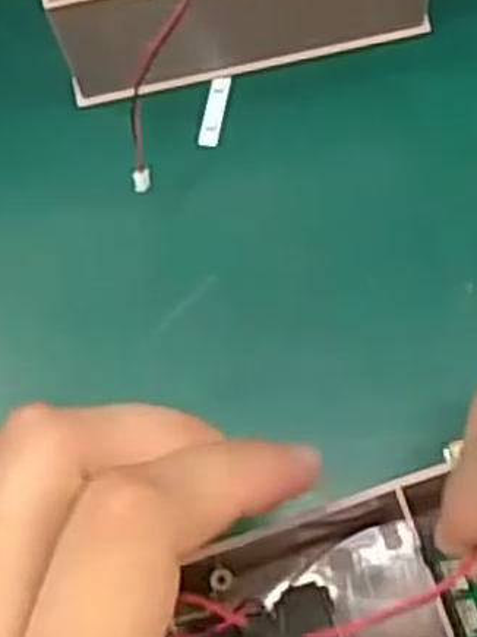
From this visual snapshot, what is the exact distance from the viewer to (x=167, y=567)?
162mm

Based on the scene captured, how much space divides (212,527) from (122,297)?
13.0cm

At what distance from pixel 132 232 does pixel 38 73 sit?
0.056 metres

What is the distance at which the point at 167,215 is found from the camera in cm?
29.5

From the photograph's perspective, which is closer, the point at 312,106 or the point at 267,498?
the point at 267,498

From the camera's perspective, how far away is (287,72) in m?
0.308

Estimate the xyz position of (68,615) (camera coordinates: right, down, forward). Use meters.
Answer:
(-0.024, 0.042, 0.157)

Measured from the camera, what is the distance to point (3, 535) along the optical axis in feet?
0.567

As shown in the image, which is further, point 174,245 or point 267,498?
point 174,245

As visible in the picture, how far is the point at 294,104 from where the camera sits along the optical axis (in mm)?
304

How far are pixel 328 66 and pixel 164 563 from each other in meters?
0.185

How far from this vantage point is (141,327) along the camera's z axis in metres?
0.284

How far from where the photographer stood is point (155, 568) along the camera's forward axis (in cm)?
16.0

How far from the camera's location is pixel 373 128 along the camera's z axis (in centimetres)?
30.0

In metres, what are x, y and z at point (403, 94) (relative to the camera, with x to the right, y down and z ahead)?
(0.047, -0.063, 0.302)

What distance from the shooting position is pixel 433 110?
0.982ft

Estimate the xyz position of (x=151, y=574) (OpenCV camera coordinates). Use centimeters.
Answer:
(-1.3, 3.7, 16.0)

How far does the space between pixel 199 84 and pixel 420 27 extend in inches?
2.56
